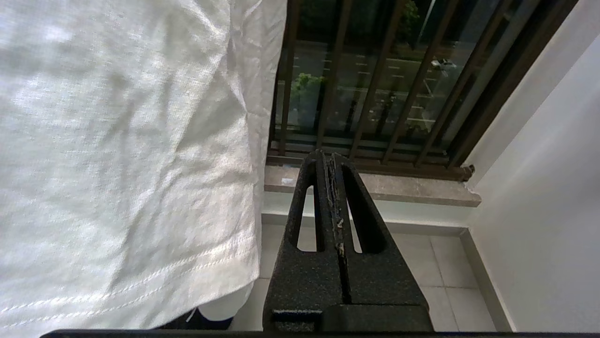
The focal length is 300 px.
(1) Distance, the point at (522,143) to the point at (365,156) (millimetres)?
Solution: I get 489 mm.
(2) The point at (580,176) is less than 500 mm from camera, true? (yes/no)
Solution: No.
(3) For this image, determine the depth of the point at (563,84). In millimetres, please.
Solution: The camera is 791 mm from the point at (563,84).
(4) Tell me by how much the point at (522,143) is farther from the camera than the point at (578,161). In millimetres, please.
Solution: 138 mm behind.
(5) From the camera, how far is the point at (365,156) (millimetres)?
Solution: Its depth is about 1129 mm.
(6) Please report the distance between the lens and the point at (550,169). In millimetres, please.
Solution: About 877 mm from the camera.
